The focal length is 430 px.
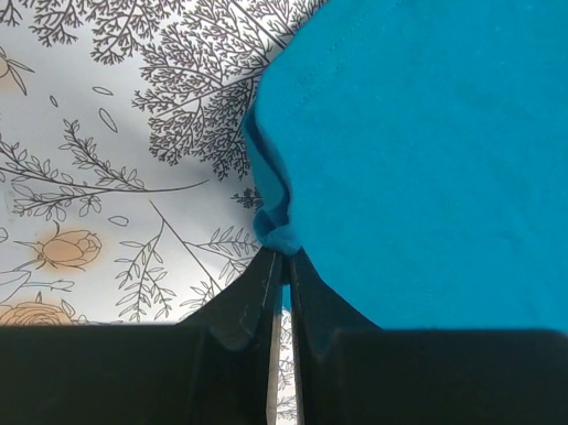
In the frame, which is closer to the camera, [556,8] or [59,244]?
[59,244]

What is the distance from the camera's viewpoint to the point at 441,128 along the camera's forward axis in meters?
0.19

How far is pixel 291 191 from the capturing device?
0.17 meters

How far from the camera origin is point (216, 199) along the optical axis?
6.70 inches

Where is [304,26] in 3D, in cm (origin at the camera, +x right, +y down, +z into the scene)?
(0.7, -6.3, 14.4)

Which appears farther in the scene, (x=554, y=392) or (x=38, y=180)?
(x=38, y=180)

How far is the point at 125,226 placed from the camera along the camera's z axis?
16.1 centimetres

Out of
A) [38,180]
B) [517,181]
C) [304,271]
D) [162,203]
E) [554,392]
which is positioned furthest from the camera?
[517,181]

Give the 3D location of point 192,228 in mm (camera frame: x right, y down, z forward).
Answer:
(-36, 6, 173)

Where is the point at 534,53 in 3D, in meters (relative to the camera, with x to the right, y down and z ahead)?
(0.110, -0.070, 0.186)

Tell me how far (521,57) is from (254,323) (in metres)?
0.17

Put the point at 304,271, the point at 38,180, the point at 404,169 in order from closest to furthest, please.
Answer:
the point at 304,271, the point at 38,180, the point at 404,169

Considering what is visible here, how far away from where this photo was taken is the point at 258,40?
143 millimetres

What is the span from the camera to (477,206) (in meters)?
0.23

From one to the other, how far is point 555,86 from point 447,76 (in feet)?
0.22

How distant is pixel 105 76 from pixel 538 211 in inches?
9.49

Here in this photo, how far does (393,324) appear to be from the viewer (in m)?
0.25

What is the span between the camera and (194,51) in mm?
137

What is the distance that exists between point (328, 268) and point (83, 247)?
0.355ft

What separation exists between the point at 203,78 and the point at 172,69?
0.01 metres

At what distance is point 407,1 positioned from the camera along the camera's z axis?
0.15 m
